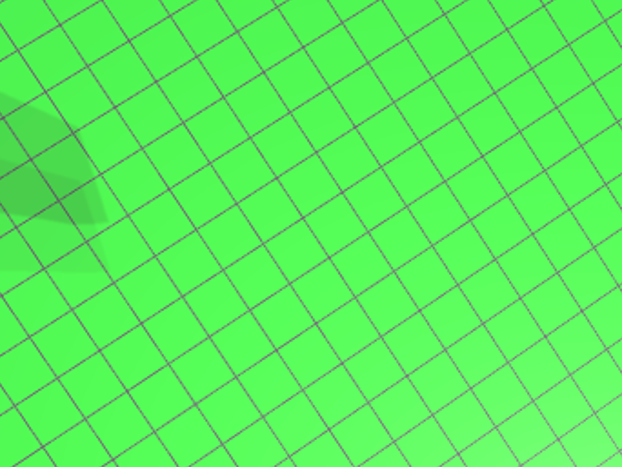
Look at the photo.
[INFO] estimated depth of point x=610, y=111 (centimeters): 22.4
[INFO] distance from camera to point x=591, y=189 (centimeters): 22.2
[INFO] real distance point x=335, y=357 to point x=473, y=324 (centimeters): 3.5
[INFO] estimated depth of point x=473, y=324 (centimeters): 21.5
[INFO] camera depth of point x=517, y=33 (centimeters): 22.3
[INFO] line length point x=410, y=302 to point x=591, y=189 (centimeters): 5.4
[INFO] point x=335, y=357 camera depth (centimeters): 21.1
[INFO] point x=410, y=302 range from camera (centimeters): 21.4
